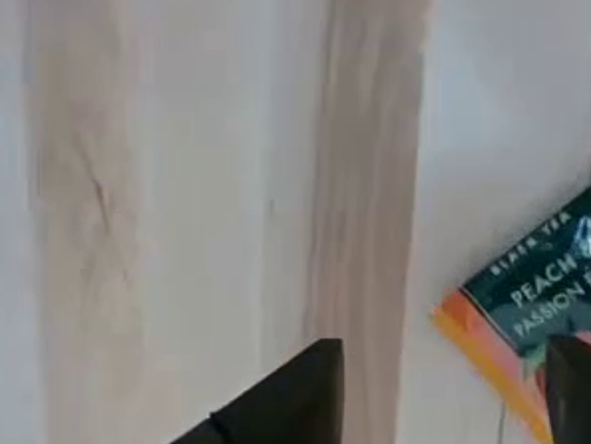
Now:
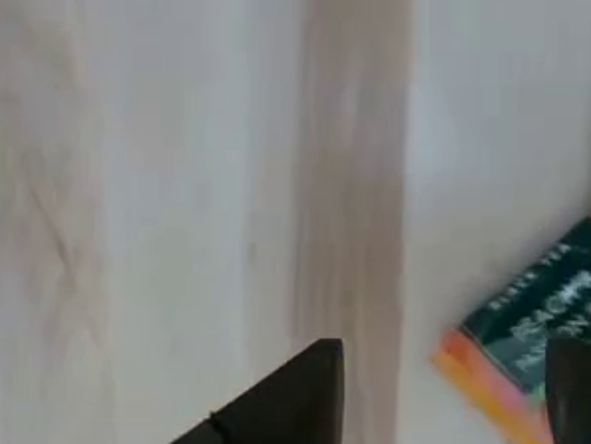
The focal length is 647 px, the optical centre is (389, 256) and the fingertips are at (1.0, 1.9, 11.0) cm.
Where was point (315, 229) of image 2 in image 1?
[330, 195]
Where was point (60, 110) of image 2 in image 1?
[105, 69]
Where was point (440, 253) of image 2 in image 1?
[447, 219]
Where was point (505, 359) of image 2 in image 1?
[504, 324]
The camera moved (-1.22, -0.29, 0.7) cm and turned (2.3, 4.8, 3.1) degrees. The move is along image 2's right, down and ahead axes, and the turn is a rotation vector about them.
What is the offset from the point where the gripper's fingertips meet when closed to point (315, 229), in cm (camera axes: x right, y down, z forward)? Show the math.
Same point in image 1: (330, 195)
Lens distortion: small
Corrected for the turn = (330, 195) rotated by (-2.3, -4.8, -3.1) degrees = (273, 225)
Parallax in x = 273 - 315 = -42 px
Pixels from centre = 273 - 389 = -116 px
Depth = (focal length * move right - pixels from centre * move ahead) / parallax = (647 * (-1.22) - (-116) * 0.7) / (-42) = (-789.34 - (-81.2)) / (-42) = -708.14 / (-42) = 16.9 cm
Right of the camera = (x - centre x) * depth / focal length = (315 - 389) * 16.9 / 647 = -1.9 cm
Down from the camera = (y - centre y) * depth / focal length = (229 - 256) * 16.9 / 647 = -0.7 cm
From the fingertips = (right, down, depth) - fingertips = (-1.9, -0.7, 16.9) - (1.0, 1.9, 11.0) = (-2.9, -2.6, 5.9) cm
Between the fingers? no
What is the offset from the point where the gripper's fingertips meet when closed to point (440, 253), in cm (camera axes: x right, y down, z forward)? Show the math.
Same point in image 1: (447, 219)
Lens distortion: small
Corrected for the turn = (447, 219) rotated by (-2.3, -4.8, -3.1) degrees = (391, 244)
Parallax in x = 391 - 440 = -49 px
Pixels from centre = 391 - 389 = 2 px
Depth = (focal length * move right - pixels from centre * move ahead) / parallax = (647 * (-1.22) - 2 * 0.7) / (-49) = (-789.34 - 1.4) / (-49) = -790.74 / (-49) = 16.1 cm
Right of the camera = (x - centre x) * depth / focal length = (440 - 389) * 16.1 / 647 = 1.3 cm
Down from the camera = (y - centre y) * depth / focal length = (253 - 256) * 16.1 / 647 = -0.1 cm
From the fingertips = (right, down, depth) - fingertips = (1.3, -0.1, 16.1) - (1.0, 1.9, 11.0) = (0.3, -2.0, 5.1) cm
Between the fingers? no
